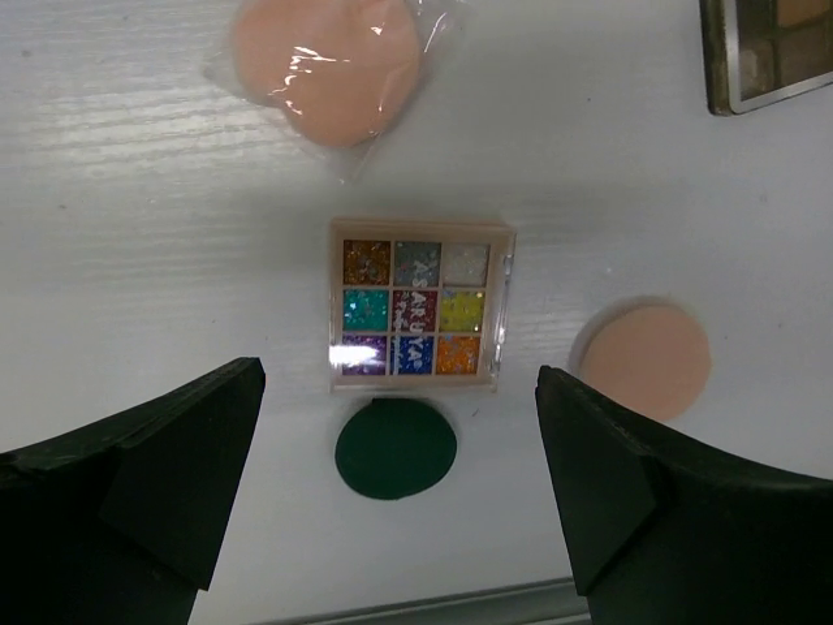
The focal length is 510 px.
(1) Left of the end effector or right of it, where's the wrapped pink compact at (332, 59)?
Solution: Left.
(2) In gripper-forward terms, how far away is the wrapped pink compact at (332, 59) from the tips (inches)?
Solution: ~3.3 in.
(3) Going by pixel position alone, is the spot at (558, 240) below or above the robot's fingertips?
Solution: Above.
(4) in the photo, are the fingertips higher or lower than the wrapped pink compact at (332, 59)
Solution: Lower.
